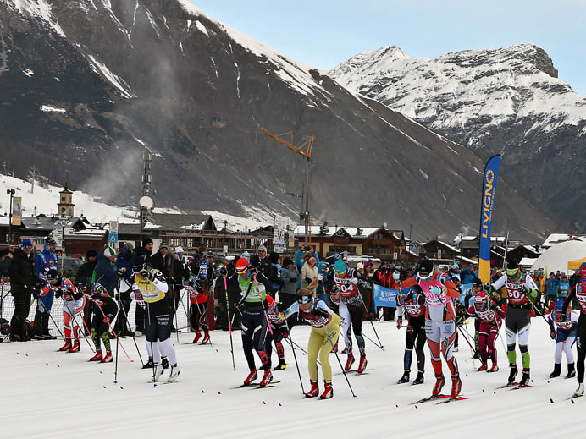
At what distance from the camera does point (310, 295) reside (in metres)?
10.5

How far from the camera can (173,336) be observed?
1797 cm

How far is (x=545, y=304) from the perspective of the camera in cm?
2528

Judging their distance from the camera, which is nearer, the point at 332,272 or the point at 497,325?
the point at 497,325

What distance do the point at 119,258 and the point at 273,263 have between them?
3134 millimetres

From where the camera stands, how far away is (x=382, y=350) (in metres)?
16.1

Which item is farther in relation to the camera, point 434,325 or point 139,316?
point 139,316

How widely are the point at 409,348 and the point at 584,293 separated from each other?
9.19 feet

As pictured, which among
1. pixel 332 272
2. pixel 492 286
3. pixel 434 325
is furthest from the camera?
pixel 332 272

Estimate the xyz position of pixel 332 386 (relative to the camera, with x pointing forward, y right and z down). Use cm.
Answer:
(1104, 58, 244)

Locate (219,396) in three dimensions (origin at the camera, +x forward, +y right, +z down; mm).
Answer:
(10388, -997, 2416)

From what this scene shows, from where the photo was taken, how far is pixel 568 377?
481 inches

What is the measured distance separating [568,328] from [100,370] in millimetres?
7573

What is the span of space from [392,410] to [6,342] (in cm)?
908

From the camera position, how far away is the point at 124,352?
1330 cm

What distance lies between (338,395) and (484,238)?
16.6 m

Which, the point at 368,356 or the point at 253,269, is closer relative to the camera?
the point at 253,269

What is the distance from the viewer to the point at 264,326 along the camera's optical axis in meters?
10.9

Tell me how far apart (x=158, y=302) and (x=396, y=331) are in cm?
1007

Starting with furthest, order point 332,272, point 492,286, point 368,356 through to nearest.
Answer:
point 332,272, point 368,356, point 492,286

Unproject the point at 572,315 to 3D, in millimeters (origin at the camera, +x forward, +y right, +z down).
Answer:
(11822, 4459, 1529)

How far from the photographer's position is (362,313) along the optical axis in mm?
13288

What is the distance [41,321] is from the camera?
644 inches
